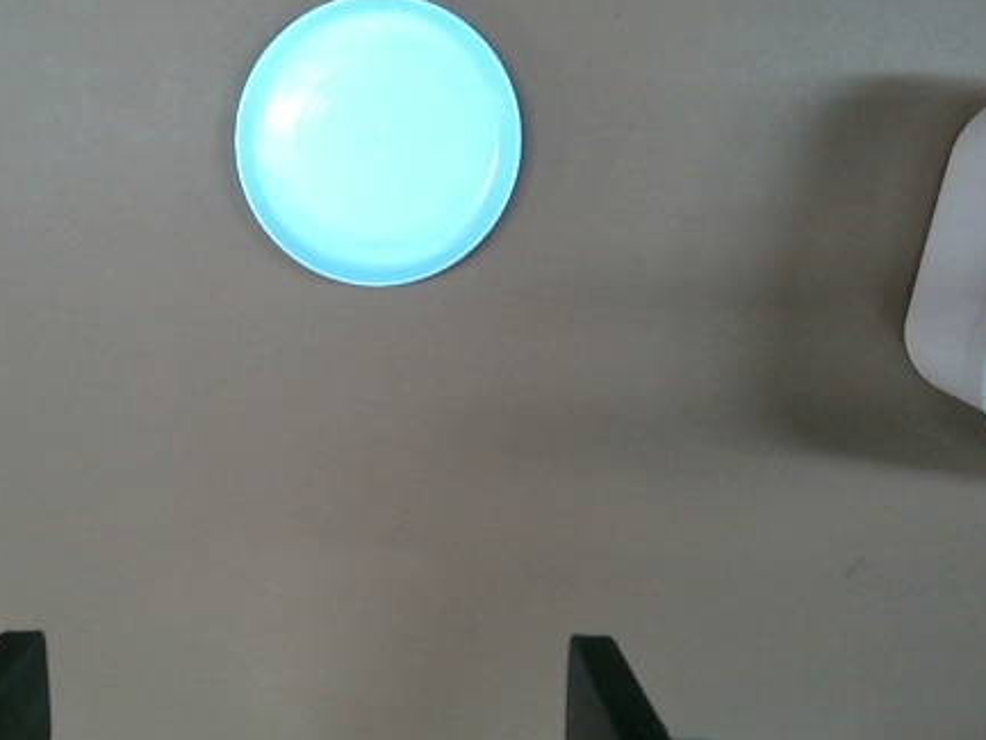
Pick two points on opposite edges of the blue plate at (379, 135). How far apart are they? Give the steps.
Physical size ≈ 18.5 cm
Edges: (235, 140), (520, 140)
Apparent size = 520 − 235 = 285 px
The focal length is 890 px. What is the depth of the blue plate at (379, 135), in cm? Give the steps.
Distance = focal length × physical size ÷ apparent size = 890 × 18.5 ÷ 285 = 57.8 cm
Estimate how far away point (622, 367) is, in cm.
60.8
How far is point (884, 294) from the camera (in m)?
0.59
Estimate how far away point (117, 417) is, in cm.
63.4
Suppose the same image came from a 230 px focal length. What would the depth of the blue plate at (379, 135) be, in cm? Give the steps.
Distance = focal length × physical size ÷ apparent size = 230 × 18.5 ÷ 285 = 14.9 cm
